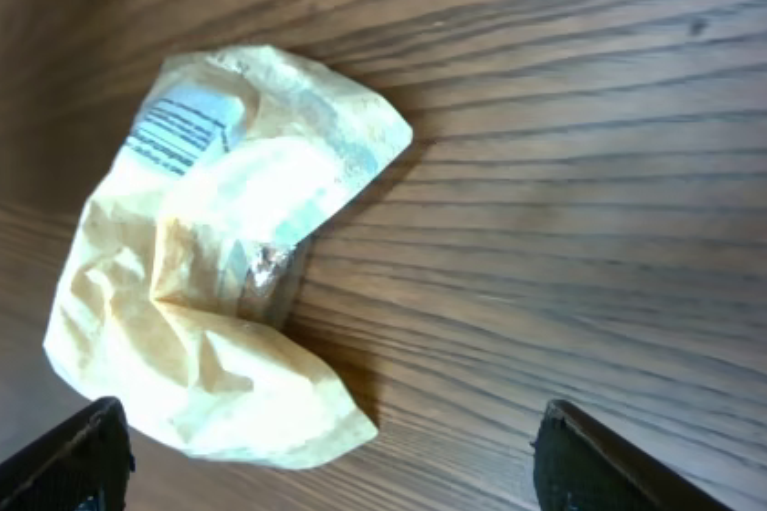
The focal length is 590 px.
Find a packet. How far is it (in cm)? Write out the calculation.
Pixel: (263, 137)
Edge pixels: (201, 458), (251, 46)
Span in pixels = √((251 - 201)² + (458 - 46)²) = 415 px
Physical span ≈ 15.2 cm
Depth = focal length × physical span / span in pixels = 590 × 15.2 / 415 = 21.6 cm
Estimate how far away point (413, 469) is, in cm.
23.0
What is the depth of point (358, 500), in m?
0.25
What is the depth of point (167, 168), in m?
0.21
